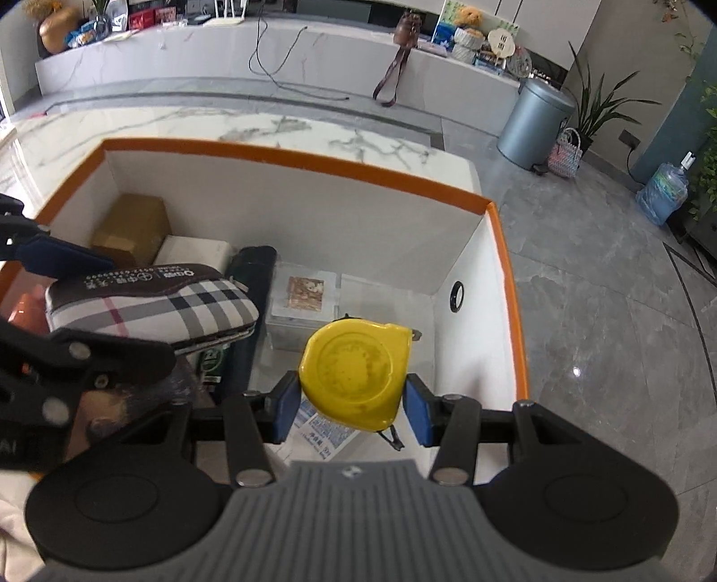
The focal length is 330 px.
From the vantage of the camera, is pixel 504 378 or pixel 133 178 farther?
pixel 133 178

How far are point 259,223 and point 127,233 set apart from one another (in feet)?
0.34

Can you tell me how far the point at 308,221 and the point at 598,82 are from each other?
1.93 m

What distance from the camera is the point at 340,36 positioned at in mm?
1157

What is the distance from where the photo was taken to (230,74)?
4.404ft

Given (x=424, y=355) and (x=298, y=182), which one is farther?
(x=424, y=355)

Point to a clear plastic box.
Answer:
(305, 298)

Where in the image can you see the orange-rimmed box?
(287, 158)

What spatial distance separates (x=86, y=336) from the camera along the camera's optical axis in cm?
7.8

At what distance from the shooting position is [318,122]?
0.44m

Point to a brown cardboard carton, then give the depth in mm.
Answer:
[132,228], 209 mm

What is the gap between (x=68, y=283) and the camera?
10.6cm

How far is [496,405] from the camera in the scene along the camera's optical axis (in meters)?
0.15

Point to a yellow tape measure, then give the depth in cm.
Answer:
[356,374], 14.0 cm

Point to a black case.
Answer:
[253,287]

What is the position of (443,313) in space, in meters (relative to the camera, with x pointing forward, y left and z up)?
(0.263, -0.071, -0.009)

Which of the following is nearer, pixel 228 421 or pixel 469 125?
pixel 228 421

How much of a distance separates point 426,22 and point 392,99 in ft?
1.63

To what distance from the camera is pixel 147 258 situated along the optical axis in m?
0.22

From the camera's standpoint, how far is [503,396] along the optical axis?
0.488ft

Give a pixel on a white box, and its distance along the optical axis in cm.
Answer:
[193, 253], 24.3 cm

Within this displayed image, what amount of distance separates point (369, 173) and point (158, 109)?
463mm

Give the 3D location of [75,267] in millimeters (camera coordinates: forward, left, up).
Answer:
(115, 128, 16)
